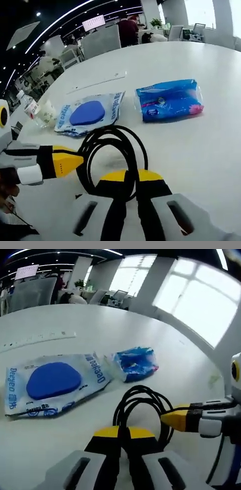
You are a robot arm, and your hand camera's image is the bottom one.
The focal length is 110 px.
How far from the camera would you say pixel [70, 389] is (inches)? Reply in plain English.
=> Roughly 6.7 inches from the viewpoint.
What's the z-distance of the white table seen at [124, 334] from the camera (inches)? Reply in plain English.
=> It's 15.4 inches away.
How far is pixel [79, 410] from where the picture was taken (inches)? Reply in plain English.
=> Roughly 6.3 inches from the viewpoint.
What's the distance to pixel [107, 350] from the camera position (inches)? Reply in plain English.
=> Around 11.5 inches.
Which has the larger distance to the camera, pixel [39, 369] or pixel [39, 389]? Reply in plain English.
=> My answer is pixel [39, 369].
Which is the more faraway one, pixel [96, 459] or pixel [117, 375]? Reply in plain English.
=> I'd go with pixel [117, 375].
